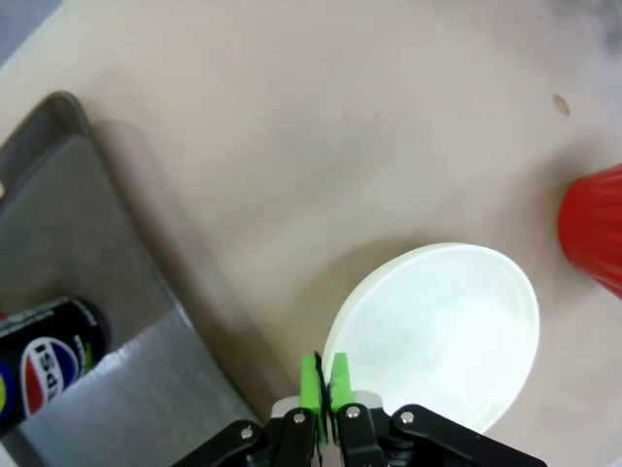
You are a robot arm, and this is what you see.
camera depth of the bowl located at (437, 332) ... 153mm
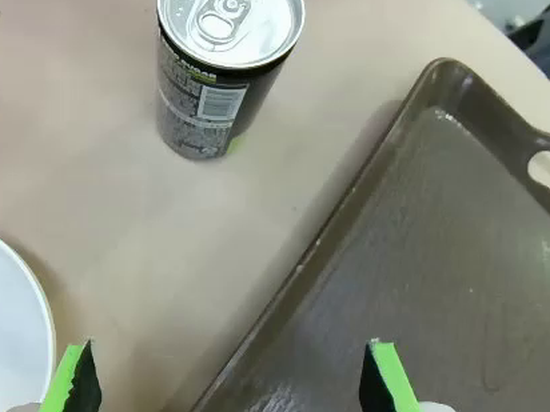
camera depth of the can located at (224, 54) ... 151mm
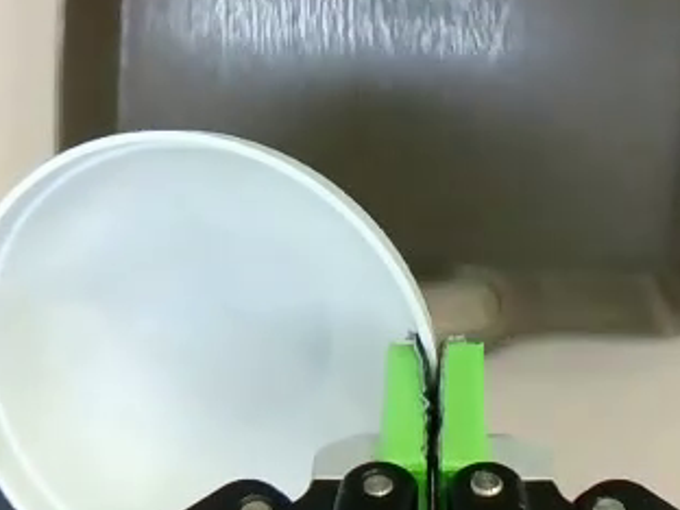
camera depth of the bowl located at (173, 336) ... 179mm
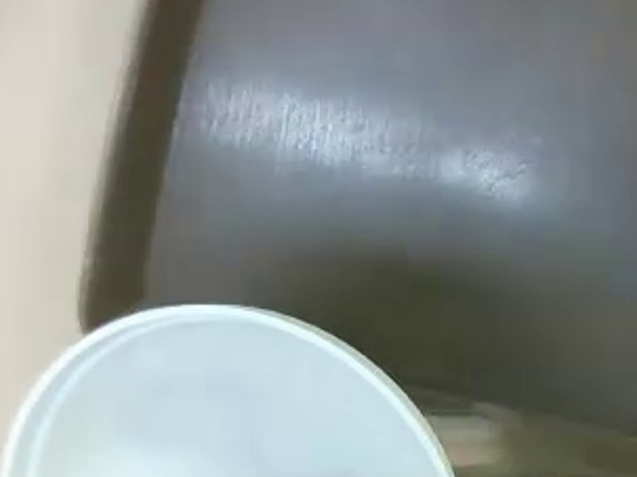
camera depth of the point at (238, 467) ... 171mm
